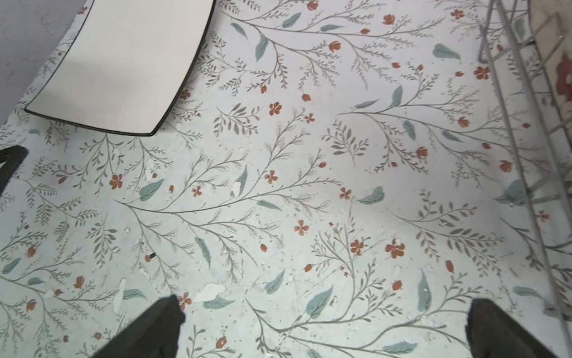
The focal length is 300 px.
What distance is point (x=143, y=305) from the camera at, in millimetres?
Around 338 millimetres

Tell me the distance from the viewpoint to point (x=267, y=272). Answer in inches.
Around 12.1 inches

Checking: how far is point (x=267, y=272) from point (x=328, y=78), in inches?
Around 8.3 inches

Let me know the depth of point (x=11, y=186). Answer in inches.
Around 17.3 inches

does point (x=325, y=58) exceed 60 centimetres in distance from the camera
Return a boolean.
False

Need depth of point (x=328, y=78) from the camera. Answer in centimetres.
Around 34.7 centimetres

